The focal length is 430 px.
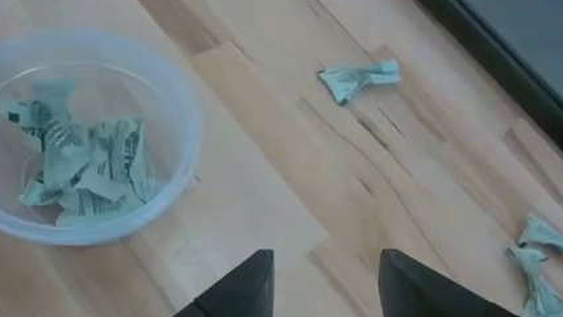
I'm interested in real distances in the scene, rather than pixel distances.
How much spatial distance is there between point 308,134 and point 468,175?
0.13m

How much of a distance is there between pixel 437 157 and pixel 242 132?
144 millimetres

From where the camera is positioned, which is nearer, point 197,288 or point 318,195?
point 197,288

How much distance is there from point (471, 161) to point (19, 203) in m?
0.30

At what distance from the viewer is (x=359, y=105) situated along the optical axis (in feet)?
1.02

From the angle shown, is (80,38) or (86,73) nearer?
(80,38)

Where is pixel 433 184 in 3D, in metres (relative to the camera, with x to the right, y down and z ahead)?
(0.107, 0.019, 0.297)

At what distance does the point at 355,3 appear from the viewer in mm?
365

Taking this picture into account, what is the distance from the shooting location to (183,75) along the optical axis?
28.1cm

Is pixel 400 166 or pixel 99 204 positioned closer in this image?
pixel 99 204

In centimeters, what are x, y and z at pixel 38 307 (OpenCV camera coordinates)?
(-11.4, 7.0, 19.5)

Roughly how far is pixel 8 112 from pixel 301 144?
0.533ft

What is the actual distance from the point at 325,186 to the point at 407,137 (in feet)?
0.27

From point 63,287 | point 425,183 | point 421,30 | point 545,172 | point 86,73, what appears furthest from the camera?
point 421,30

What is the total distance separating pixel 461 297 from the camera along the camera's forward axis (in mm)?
74

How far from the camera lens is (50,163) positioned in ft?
0.67

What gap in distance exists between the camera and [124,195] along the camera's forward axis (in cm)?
21.7

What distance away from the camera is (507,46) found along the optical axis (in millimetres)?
367

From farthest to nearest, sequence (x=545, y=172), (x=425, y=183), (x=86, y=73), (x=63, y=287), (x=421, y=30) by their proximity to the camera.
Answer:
(x=421, y=30) → (x=545, y=172) → (x=425, y=183) → (x=86, y=73) → (x=63, y=287)

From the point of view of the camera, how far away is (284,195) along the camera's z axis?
0.853 feet

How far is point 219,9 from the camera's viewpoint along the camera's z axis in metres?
0.32

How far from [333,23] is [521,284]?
0.24m

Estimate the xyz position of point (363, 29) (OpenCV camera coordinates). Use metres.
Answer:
(0.067, -0.104, 0.352)
